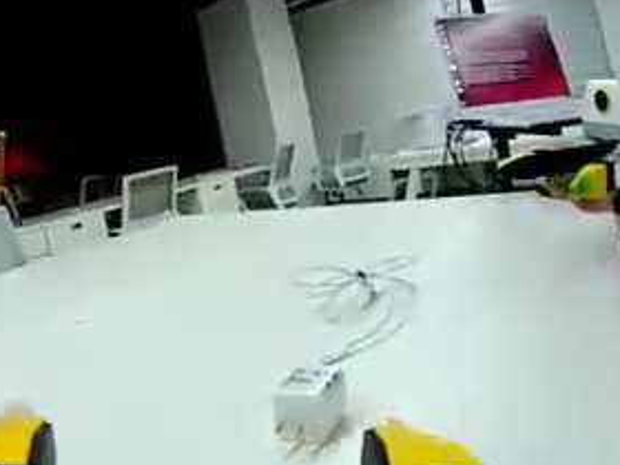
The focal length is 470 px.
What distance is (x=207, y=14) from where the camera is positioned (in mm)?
4299

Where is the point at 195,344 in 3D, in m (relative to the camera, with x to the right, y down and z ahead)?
(-0.109, 0.112, 0.443)

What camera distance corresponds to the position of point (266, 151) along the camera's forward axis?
4.311 metres

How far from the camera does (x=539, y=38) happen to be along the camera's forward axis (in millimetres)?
994

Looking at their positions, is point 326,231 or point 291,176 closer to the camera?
point 326,231

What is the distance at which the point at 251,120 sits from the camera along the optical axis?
4325mm

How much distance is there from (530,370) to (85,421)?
33.0cm

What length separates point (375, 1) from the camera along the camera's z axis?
447.2cm

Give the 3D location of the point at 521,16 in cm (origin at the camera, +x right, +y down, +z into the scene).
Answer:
(56.1, -51.3, 99.8)

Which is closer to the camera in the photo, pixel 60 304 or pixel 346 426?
pixel 346 426

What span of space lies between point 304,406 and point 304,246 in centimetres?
52.0

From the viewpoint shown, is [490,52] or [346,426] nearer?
[346,426]

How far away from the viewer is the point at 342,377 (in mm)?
289

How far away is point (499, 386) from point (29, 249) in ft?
8.074

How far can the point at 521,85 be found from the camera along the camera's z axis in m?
0.967

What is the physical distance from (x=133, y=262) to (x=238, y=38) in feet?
12.627

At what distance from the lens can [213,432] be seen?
29.1cm
